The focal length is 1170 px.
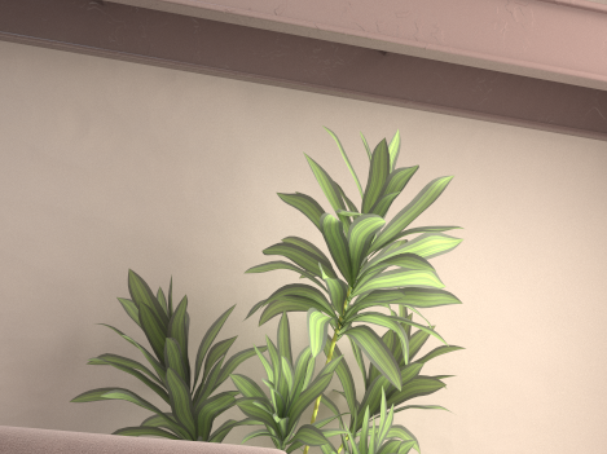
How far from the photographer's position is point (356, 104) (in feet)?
13.0

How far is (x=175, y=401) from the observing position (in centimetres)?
332

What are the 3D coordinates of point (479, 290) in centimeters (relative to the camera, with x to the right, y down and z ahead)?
(59, 21, 397)

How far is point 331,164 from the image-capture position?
3941mm

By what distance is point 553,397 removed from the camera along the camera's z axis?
3977 millimetres

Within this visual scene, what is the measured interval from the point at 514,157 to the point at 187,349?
52.2 inches

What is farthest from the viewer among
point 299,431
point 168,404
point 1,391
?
point 1,391

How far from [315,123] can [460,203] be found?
0.54m

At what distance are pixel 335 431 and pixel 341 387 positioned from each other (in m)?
0.69

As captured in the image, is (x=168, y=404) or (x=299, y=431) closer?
(x=299, y=431)

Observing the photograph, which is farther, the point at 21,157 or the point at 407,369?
the point at 21,157

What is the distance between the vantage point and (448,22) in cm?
330

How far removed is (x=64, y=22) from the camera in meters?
3.85

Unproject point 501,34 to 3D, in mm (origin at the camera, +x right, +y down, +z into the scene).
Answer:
(542, -516, 3315)

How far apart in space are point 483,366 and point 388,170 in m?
1.01

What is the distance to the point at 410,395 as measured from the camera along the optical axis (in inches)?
141

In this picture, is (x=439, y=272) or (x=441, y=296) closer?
(x=441, y=296)

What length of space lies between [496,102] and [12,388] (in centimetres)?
181

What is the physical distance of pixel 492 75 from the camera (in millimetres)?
4026

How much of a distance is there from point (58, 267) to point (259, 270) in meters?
0.74

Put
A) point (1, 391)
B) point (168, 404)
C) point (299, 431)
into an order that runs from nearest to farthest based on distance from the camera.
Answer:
point (299, 431) → point (168, 404) → point (1, 391)

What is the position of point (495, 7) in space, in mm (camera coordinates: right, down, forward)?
(524, -586, 3320)

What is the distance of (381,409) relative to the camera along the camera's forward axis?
3.33 meters
